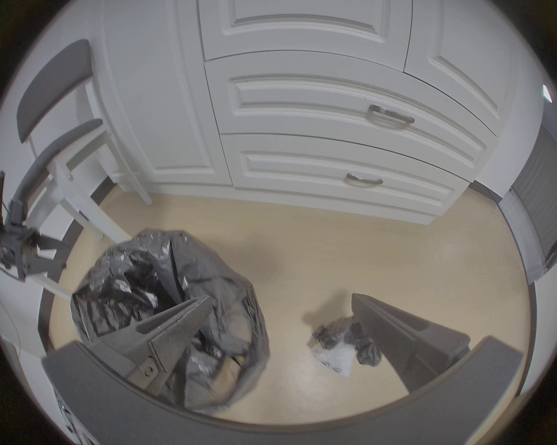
<question>Which object has the greater depth, the surface at (392, 294) or the surface at (298, 101)?</question>
<answer>surface at (392, 294)</answer>
<question>Judging from the image, how far is the surface at (222, 327) from the surface at (246, 210)? [centimetres] Leave out the unit.</question>
<answer>44.1</answer>
<question>Of the two, the surface at (382, 173) and the surface at (222, 327), which one is farther back?</question>
<answer>surface at (382, 173)</answer>
<question>farther from camera: the surface at (223, 295) than the surface at (246, 210)?</question>
<answer>No</answer>
<question>i need the depth for the surface at (230, 123)
[centimetres] Leave out the unit.</question>
<answer>31.5</answer>
